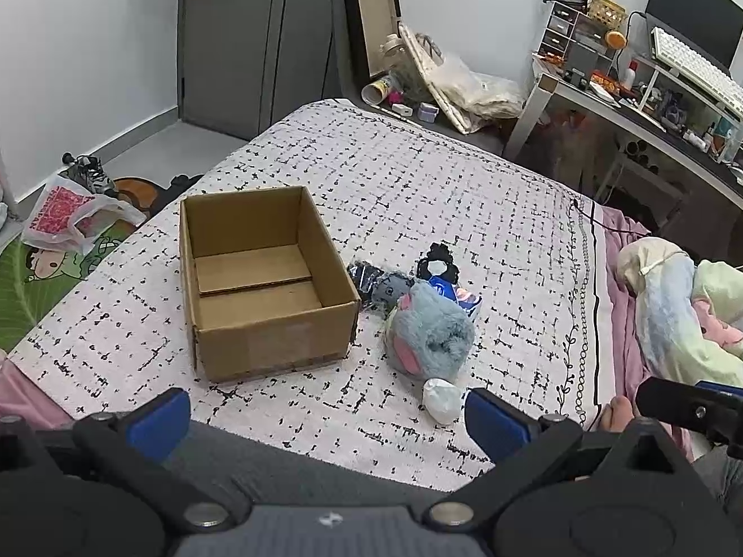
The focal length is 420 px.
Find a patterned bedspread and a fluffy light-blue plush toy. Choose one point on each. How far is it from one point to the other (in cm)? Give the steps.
Patterned bedspread: pixel (391, 186), depth ~ 71.2 cm
Fluffy light-blue plush toy: pixel (429, 334), depth ~ 39.1 cm
Difference in the image plane ~ 22.4 cm
Depth difference = 71.2 - 39.1 = 32.1 cm
Distance = sqrt(difference in the image plane**2 + depth difference**2) = sqrt(22.4**2 + 32.1**2) = 39.1 cm
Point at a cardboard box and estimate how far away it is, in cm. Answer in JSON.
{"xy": [269, 293], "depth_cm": 50.2}
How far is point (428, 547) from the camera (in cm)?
5.1
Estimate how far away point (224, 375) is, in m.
0.397
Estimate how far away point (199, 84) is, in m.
1.633
